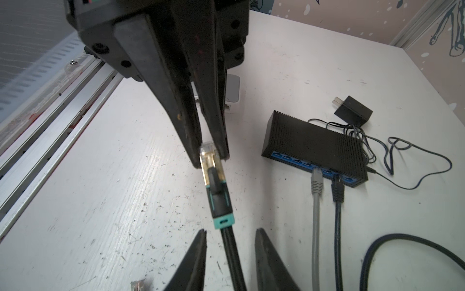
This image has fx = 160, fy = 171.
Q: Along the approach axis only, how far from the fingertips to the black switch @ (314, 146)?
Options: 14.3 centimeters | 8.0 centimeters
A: 14.3 centimeters
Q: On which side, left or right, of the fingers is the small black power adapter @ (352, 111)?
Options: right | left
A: right
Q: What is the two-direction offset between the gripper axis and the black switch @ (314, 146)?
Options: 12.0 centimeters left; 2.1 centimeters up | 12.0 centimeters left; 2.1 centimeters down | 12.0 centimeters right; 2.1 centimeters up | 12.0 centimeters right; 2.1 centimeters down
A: 12.0 centimeters right; 2.1 centimeters down
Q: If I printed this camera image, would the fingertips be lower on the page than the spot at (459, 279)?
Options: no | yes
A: no
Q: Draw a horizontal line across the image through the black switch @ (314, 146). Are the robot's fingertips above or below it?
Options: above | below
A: below
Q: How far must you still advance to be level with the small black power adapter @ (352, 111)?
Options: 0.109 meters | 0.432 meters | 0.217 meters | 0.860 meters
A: 0.217 meters
